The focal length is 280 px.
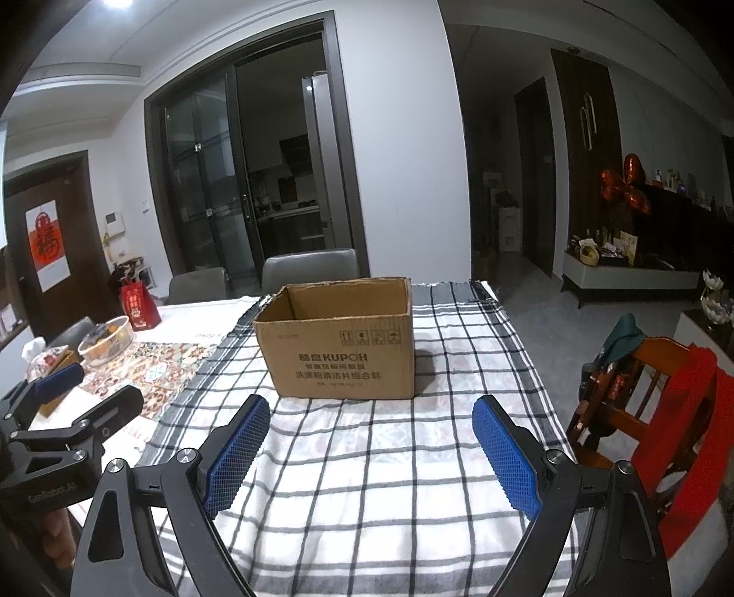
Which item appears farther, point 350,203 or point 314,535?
point 350,203

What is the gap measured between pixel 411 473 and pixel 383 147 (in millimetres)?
1454

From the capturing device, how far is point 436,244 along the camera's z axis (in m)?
1.513

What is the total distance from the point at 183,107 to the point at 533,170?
3423 millimetres

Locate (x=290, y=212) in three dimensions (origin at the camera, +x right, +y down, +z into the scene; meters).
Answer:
(-1.070, -1.380, 3.483)

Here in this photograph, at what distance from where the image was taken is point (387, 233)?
1518 millimetres

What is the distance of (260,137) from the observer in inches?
122.53

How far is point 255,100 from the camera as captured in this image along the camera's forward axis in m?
2.756

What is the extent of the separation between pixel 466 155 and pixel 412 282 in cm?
79.1

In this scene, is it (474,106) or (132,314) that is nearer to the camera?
(132,314)

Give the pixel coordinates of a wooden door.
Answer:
[46,239]

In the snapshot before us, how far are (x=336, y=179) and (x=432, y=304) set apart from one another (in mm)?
1202

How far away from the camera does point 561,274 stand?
223.1 centimetres

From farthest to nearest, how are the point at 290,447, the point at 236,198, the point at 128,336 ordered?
the point at 236,198
the point at 128,336
the point at 290,447

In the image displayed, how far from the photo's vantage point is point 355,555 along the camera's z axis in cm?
21.9

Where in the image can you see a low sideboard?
(632, 275)

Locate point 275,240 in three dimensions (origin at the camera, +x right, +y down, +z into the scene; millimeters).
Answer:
(-1313, -1045, 3656)

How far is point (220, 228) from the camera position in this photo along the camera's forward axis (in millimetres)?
1736

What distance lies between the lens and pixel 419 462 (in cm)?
32.4
